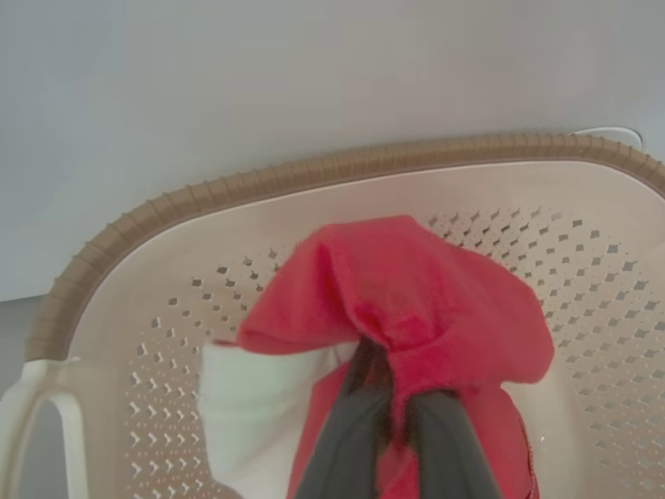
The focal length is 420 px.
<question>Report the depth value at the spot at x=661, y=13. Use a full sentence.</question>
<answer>The estimated depth of the spot at x=661, y=13 from the camera is 0.134 meters.</answer>
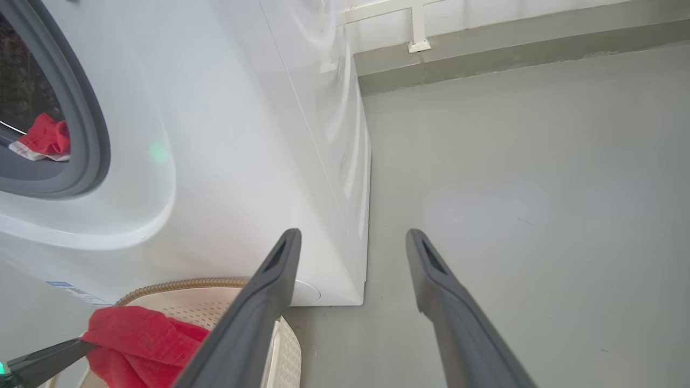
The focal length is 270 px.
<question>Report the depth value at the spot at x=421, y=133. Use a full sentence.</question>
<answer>The estimated depth of the spot at x=421, y=133 from the camera is 0.673 meters.</answer>
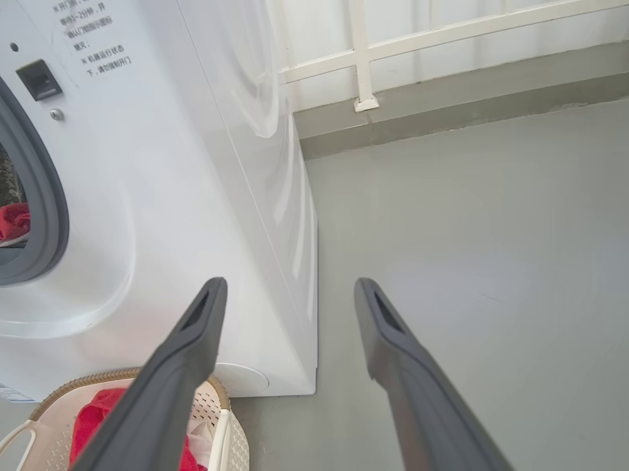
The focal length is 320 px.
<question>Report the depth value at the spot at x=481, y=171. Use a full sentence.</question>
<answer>The estimated depth of the spot at x=481, y=171 from the camera is 0.753 meters.</answer>
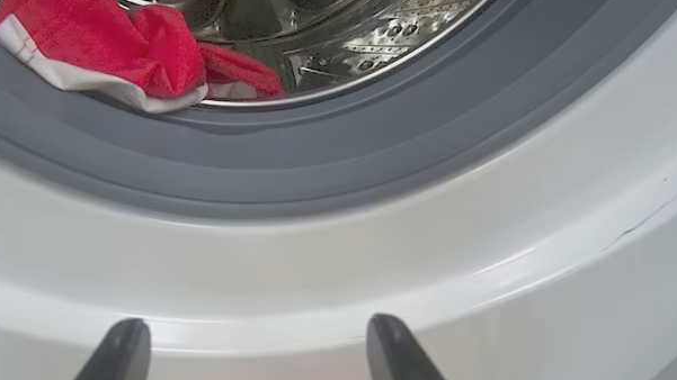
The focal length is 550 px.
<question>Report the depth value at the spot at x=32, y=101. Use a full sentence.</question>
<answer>The estimated depth of the spot at x=32, y=101 from the camera is 0.205 meters.</answer>
